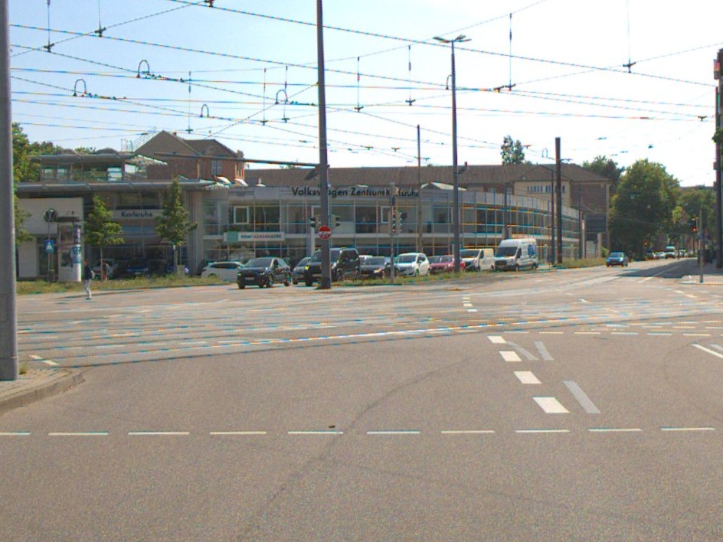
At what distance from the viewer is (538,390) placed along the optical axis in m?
14.7

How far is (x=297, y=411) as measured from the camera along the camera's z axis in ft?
42.1

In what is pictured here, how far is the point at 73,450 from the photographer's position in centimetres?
1003

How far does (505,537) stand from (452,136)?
71134mm

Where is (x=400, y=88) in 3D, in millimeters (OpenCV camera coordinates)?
(967, -4256, 30214)

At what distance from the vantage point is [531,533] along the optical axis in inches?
274

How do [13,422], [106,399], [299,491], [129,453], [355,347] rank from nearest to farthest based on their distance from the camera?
[299,491], [129,453], [13,422], [106,399], [355,347]

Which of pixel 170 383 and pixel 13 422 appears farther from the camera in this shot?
pixel 170 383

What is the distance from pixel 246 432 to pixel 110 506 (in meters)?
3.39

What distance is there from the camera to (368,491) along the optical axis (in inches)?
324

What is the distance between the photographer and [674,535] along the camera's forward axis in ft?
22.9

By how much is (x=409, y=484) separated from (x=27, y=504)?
8.27 ft

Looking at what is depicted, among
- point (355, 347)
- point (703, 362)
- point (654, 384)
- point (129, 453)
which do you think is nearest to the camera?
point (129, 453)

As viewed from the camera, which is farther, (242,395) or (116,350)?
(116,350)

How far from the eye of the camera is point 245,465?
931 cm

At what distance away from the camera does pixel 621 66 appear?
28916mm

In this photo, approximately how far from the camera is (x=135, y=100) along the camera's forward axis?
102 feet

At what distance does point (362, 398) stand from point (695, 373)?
17.1ft

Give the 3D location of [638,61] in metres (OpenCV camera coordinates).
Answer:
(6.52, -4.70, 28.82)

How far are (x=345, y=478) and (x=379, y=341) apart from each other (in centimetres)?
1290

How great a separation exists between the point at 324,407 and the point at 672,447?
4.14 m

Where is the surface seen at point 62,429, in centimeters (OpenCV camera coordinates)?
(-270, 137, 1136)

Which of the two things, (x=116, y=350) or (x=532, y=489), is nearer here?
(x=532, y=489)
